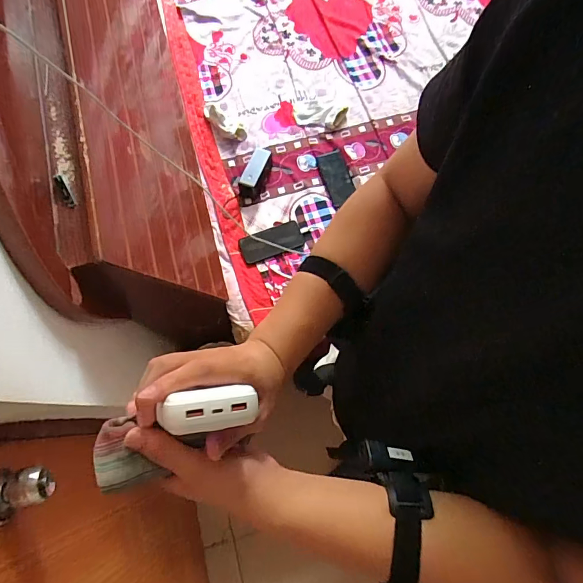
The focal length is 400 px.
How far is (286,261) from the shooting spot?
3.392 feet

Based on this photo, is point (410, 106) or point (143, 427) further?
point (410, 106)

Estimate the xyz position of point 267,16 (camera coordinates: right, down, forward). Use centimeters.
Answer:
(-7.8, -88.8, 132.1)

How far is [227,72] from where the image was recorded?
1.237 m

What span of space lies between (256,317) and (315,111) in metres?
0.647

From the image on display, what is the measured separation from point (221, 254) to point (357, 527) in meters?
0.845

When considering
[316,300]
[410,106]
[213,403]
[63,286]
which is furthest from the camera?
[410,106]

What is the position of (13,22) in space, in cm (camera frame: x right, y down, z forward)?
(-56.2, -54.3, 82.2)

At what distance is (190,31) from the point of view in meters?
1.284

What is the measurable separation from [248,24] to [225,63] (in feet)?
0.550

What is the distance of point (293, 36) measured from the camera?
1.290 metres

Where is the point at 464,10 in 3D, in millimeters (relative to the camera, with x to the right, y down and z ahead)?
(559, -909, 1324)

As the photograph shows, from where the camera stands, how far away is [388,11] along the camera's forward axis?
1339mm

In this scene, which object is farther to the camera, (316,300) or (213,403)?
(316,300)

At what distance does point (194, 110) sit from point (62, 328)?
820mm

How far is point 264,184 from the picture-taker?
1.111 meters

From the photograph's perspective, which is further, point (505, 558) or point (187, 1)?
point (187, 1)

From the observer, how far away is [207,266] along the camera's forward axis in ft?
3.304

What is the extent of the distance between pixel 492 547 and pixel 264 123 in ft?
3.759

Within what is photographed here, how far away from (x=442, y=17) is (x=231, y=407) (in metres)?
1.530

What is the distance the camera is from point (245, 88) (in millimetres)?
1214

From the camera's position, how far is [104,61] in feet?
3.716

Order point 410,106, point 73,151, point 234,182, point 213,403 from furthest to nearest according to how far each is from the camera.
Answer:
point 410,106 > point 234,182 > point 73,151 > point 213,403
